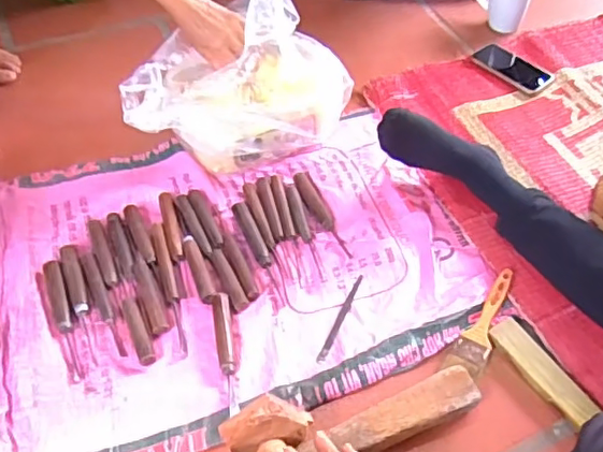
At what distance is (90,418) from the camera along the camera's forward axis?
0.719 meters

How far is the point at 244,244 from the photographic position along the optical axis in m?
0.864

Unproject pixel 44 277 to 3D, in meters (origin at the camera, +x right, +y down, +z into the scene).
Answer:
(-0.326, 0.068, 0.846)

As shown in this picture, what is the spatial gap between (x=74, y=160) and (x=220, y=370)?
46.0cm

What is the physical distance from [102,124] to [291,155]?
0.341 metres

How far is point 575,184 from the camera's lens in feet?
2.979

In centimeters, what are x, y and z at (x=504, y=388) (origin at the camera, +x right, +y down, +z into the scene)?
(24.3, 19.4, 70.7)

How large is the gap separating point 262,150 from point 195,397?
385mm

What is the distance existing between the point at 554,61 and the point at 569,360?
0.645m

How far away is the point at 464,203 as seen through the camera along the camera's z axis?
89.3 centimetres

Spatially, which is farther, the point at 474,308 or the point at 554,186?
the point at 554,186

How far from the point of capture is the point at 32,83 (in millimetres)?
1168

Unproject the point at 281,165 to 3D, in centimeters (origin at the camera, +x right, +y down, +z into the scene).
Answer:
(-2.9, -9.2, 97.1)

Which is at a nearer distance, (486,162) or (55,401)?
(55,401)

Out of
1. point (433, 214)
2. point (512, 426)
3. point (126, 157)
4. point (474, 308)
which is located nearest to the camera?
point (512, 426)

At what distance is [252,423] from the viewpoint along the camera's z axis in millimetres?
621

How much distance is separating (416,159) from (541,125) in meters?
0.295

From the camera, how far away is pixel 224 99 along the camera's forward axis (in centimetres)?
88.7

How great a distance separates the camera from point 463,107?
102.7 centimetres

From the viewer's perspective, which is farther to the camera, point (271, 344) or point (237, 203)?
point (237, 203)

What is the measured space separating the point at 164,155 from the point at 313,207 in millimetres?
254

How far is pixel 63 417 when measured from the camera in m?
0.719

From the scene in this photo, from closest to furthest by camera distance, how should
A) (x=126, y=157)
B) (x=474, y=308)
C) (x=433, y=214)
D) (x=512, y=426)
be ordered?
(x=512, y=426)
(x=474, y=308)
(x=433, y=214)
(x=126, y=157)
